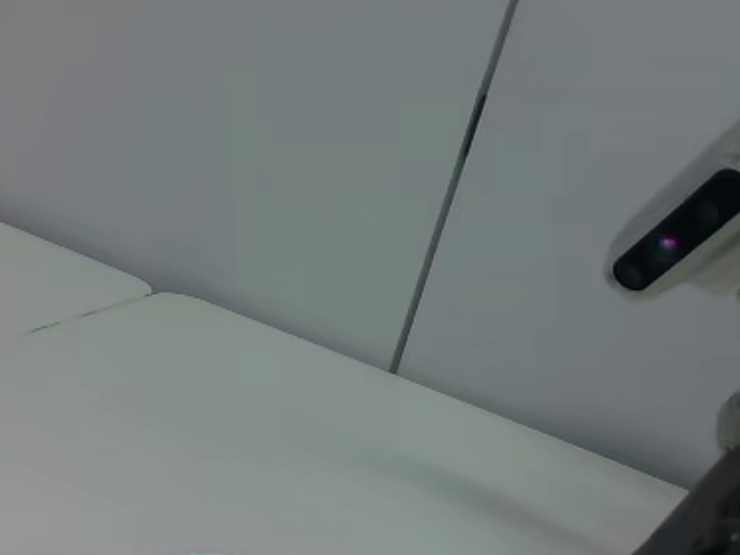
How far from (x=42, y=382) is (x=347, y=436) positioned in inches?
7.16

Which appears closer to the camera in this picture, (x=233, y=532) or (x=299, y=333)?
(x=233, y=532)

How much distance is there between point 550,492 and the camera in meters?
0.734

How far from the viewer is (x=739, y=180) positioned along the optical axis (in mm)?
513

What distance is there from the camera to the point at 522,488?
0.727m

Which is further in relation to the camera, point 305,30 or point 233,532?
point 305,30

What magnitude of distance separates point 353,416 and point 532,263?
0.175 meters

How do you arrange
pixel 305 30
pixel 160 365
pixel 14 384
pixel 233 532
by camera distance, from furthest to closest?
pixel 305 30 > pixel 160 365 > pixel 14 384 > pixel 233 532

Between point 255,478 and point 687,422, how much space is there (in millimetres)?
340

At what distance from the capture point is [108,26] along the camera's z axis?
89.6cm

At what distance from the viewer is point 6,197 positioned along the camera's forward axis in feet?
3.089

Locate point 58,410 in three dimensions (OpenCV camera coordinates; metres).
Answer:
(-0.163, 0.070, 0.623)

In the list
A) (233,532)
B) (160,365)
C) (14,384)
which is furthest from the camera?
(160,365)

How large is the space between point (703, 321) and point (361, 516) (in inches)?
12.27

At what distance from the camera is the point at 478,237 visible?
845 mm

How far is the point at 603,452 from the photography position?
2.759 ft

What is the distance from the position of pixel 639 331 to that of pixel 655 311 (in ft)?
0.056

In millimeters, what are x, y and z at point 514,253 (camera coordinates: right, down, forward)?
(98, -16, 841)

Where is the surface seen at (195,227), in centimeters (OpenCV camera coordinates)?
(-13.0, -3.8, 90.1)

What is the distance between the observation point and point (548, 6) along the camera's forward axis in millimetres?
809

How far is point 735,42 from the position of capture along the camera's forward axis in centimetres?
78.2

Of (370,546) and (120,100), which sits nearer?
(370,546)

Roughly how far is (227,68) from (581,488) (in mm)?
382
